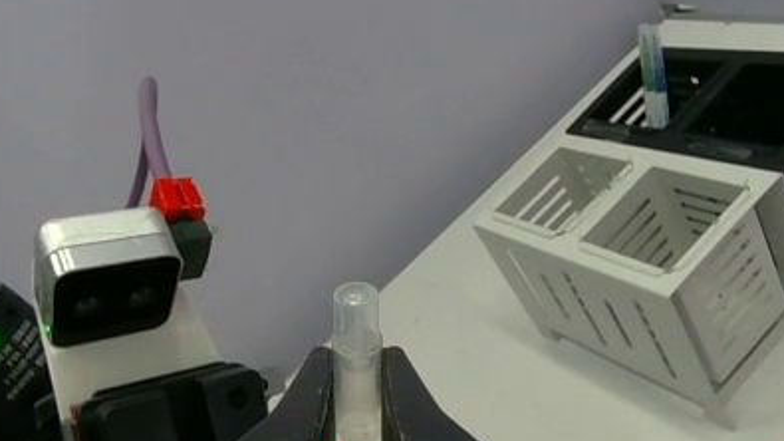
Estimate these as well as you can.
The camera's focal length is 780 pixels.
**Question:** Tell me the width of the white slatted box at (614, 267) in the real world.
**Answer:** 210 mm.

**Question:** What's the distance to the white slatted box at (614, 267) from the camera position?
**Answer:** 471 mm.

